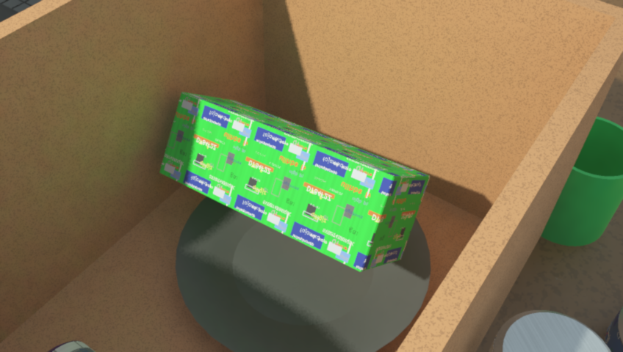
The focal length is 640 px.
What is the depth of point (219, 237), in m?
0.523
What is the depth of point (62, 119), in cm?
41.8
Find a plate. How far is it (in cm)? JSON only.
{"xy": [292, 287], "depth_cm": 49.8}
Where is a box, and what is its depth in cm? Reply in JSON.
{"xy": [294, 180], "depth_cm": 44.1}
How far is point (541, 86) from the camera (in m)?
0.446
